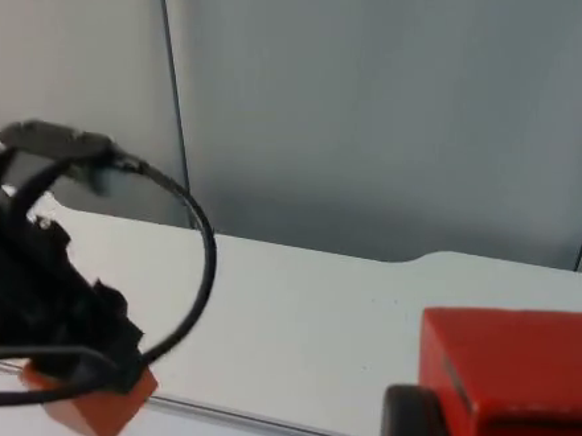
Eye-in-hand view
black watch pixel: Not in the image
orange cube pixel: (93,407)
